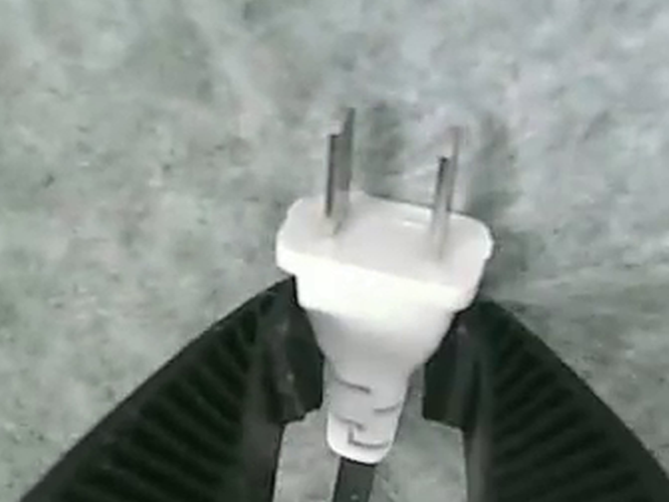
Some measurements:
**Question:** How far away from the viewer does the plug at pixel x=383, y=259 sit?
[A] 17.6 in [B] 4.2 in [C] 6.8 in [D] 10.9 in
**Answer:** B

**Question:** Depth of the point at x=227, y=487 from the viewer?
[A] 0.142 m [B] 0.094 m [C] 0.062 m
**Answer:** B

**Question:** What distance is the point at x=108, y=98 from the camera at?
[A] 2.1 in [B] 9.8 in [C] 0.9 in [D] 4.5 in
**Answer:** D

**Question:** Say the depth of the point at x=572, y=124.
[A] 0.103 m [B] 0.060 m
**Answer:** A

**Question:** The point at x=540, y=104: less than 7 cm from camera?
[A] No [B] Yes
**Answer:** A

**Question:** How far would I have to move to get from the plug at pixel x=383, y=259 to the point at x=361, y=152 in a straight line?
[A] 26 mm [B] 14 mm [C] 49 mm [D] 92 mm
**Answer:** B

